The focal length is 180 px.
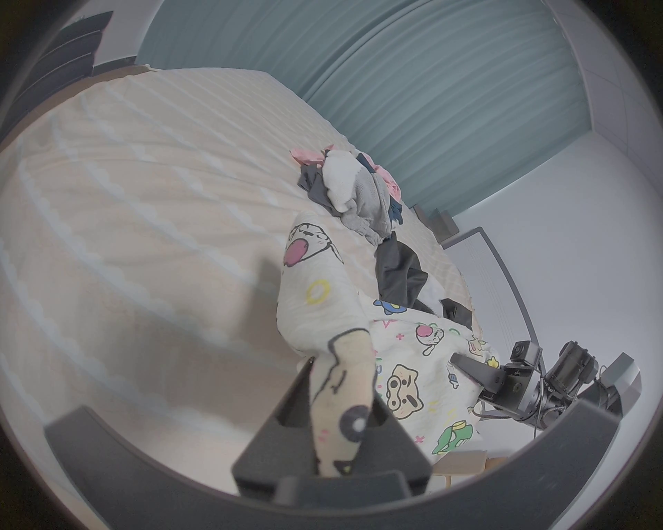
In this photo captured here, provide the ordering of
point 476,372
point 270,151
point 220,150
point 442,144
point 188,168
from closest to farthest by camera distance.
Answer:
point 476,372, point 188,168, point 220,150, point 270,151, point 442,144

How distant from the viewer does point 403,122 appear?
1.036 m

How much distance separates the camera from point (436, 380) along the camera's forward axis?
13.7cm

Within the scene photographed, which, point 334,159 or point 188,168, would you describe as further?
point 334,159

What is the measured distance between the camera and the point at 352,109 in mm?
1003

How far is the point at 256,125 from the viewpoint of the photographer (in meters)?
0.357

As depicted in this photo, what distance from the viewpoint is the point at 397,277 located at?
0.424m

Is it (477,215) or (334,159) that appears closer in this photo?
(334,159)

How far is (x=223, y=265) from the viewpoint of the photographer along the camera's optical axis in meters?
0.184

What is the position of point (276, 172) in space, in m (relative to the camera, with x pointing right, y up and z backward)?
(-0.110, 0.186, -0.329)

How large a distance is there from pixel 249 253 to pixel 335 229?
8.33 inches

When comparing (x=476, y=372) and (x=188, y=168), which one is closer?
(x=476, y=372)

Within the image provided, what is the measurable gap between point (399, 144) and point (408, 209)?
530mm

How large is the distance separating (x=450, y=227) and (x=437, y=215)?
0.696 feet

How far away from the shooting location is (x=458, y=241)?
4.803ft

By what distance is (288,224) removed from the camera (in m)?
0.286

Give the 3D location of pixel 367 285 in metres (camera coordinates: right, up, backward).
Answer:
(0.078, -0.042, -0.376)

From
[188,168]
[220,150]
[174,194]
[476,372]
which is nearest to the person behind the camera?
[476,372]

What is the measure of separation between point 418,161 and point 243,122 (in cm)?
141.0

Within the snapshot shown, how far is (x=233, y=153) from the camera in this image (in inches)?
10.46

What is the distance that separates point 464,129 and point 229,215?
170.8 cm

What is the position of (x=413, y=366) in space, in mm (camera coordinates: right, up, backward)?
(77, -95, -145)

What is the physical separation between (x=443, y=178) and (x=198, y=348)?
6.125 ft
